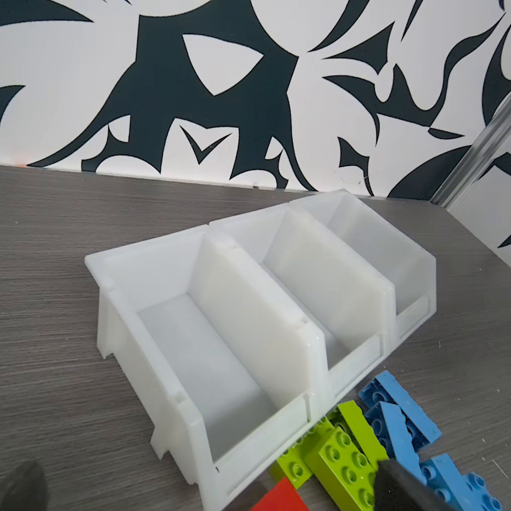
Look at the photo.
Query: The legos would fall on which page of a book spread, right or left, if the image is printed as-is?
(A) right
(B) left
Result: (A)
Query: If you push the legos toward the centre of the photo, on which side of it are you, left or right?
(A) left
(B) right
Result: (B)
